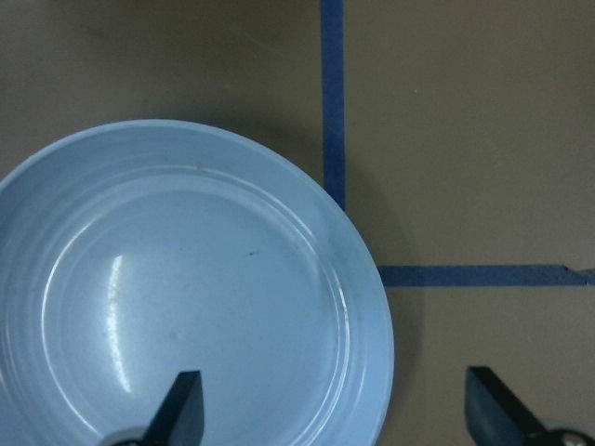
- depth to point (61, 165): 19 cm
- dist point (311, 299) to point (61, 165): 13 cm
- Euclidean point (422, 134)–point (347, 62): 5 cm
- camera range to point (311, 299): 20 cm
- distance from camera to point (404, 360): 21 cm
